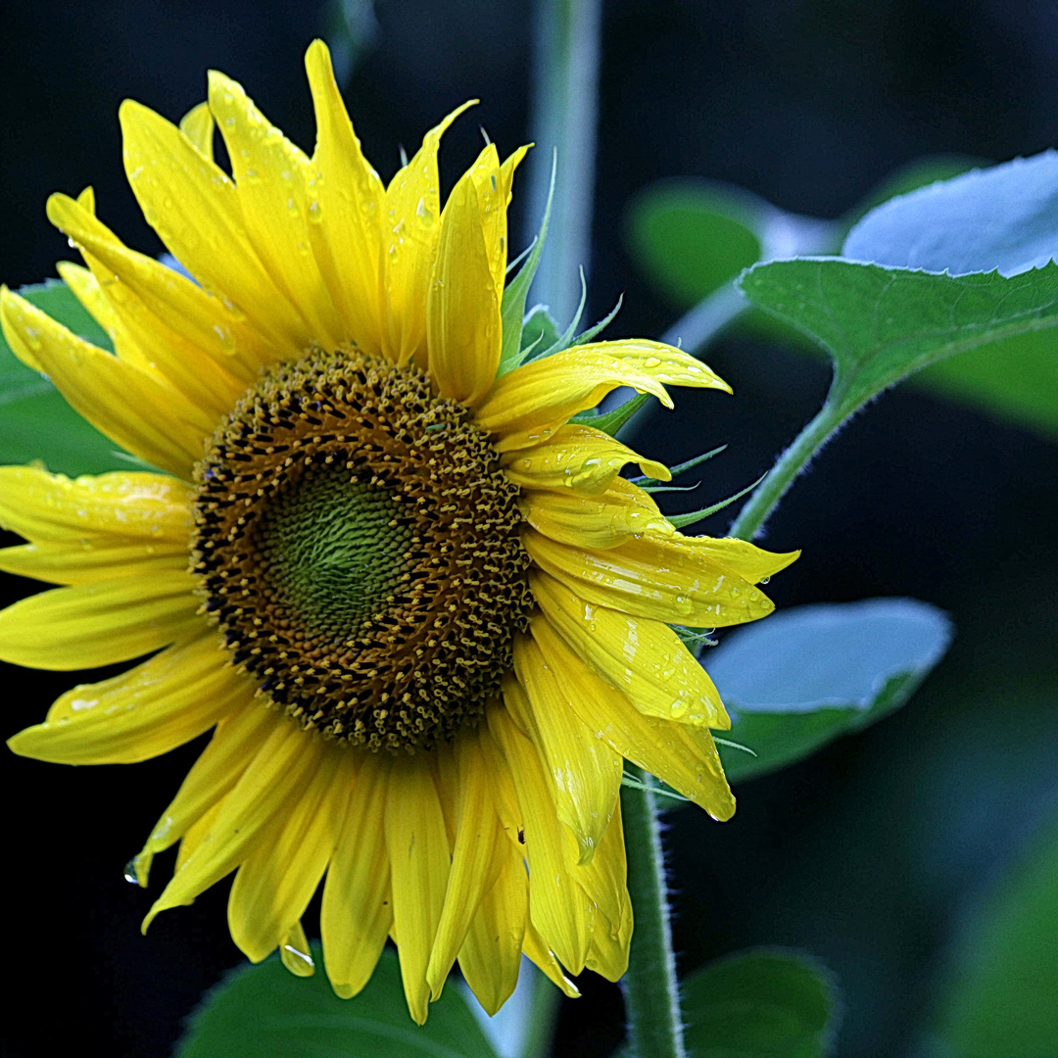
- What distance separates the surface at [342, 836] from the camera?
1. 0.343 m
2. 0.231 m
- 1
- distance camera the flower head
1. 0.900 m
2. 1.452 m
3. 0.558 m
4. 0.346 m
- 4
- Estimate the real-world distance between the wet yellow petal seen at [347, 212] and the brown disk floret seen at [363, 550].
1. 0.085 m
2. 0.058 m
- 2
- I need to know: is the brown disk floret over 0.1 m from the camera?
1. Yes
2. No
- 1
- Give me the depth of the wet yellow petal seen at [347, 212].
1. 0.318 m
2. 0.659 m
3. 0.074 m
4. 0.154 m
- 1
- How long would a straight line from the surface at [342, 836] to the flower head seen at [363, 557] be?
1. 0.045 m
2. 0.022 m
- 1
- how about the surface at [178, 149], is it farther than 0.5 m from the camera
1. Yes
2. No
- 2
